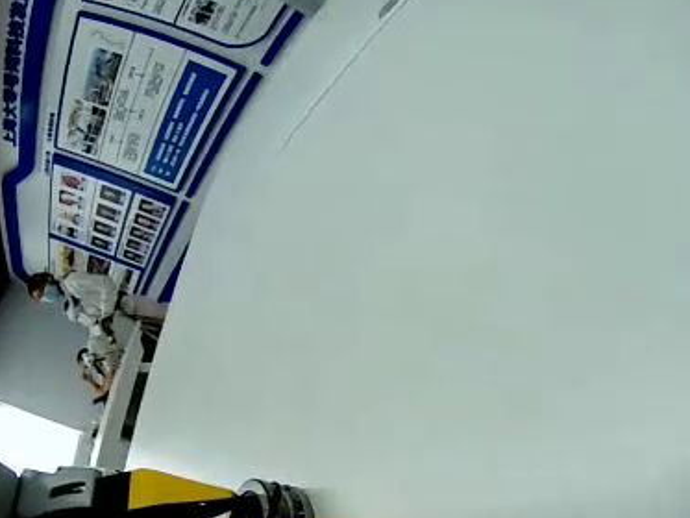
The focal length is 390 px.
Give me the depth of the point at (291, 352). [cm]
Roughly 19.1 cm.
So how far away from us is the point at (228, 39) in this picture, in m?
Roughly 1.833 m.
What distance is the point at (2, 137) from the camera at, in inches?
Roughly 78.2 in.
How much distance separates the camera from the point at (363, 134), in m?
Roughly 0.236 m.
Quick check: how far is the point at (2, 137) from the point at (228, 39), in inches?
Roughly 73.3 in.
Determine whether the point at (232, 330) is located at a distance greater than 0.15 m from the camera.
Yes.
